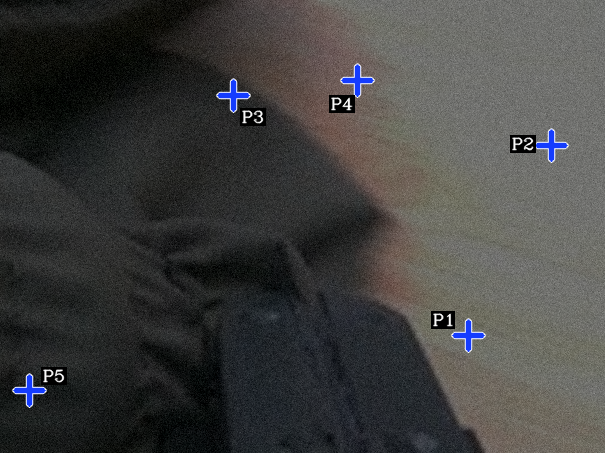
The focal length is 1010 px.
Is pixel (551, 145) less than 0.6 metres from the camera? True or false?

True

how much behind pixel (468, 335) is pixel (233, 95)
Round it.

About 0.05 metres

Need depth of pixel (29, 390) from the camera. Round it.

About 0.10 metres

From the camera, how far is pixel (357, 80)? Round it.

About 0.27 metres

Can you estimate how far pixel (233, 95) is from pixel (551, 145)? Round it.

About 0.08 metres

